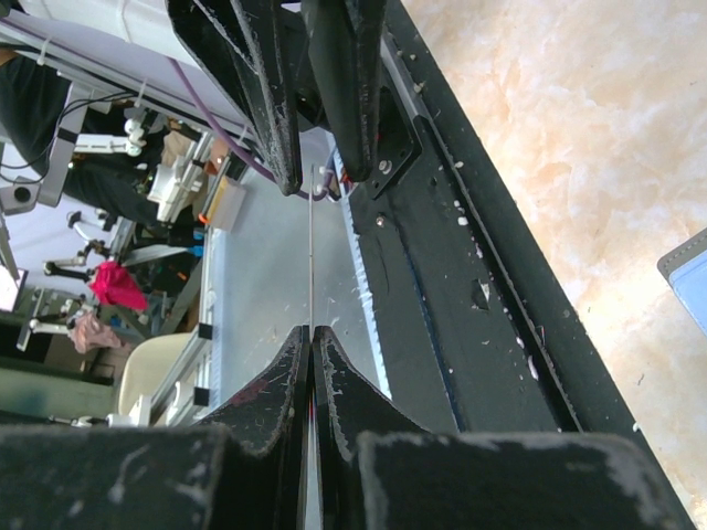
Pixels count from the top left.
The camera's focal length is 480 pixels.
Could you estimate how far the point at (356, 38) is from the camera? 13.3 centimeters.
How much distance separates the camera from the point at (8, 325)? 377.2 centimeters.
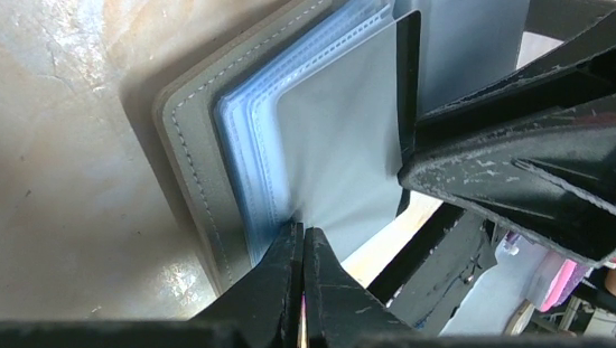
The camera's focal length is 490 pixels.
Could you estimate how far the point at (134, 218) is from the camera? 10.8 centimeters.
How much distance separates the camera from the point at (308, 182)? 14.1 centimeters.
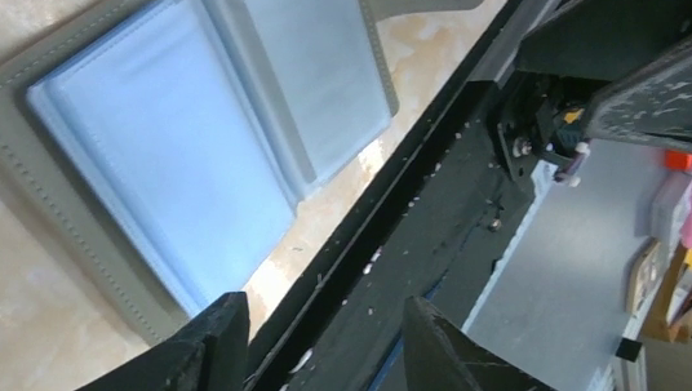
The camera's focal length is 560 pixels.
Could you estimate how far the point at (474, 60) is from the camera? 33.4 centimeters.
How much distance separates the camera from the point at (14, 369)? 16.4 centimeters.
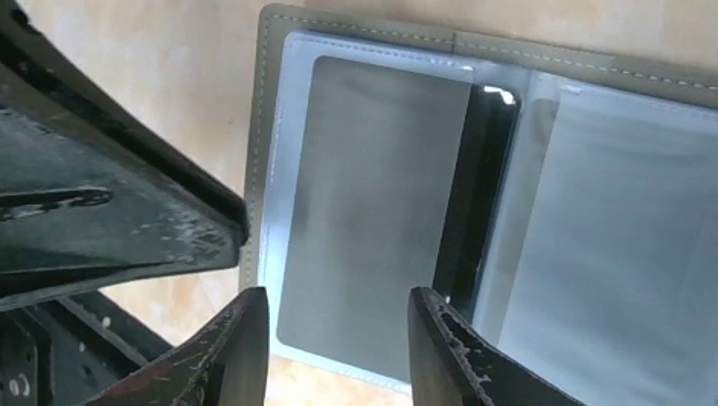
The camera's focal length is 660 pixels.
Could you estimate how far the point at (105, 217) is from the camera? 16.3 centimeters.
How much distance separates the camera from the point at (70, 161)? 15.6 centimeters.
